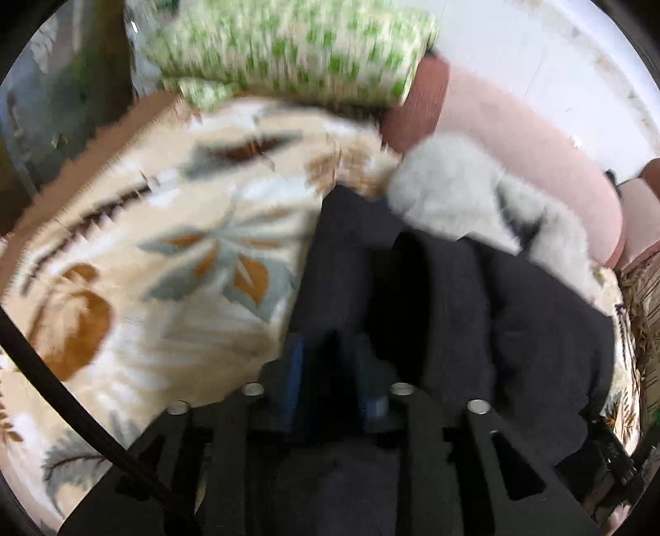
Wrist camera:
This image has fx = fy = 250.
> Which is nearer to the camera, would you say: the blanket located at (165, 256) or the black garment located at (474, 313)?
the black garment
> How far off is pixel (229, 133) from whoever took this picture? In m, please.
0.314 m
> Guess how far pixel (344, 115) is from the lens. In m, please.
0.393 m
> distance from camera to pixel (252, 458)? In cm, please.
5.1 cm
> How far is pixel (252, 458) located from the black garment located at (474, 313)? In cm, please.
12.2 cm
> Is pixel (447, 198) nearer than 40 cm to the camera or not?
yes
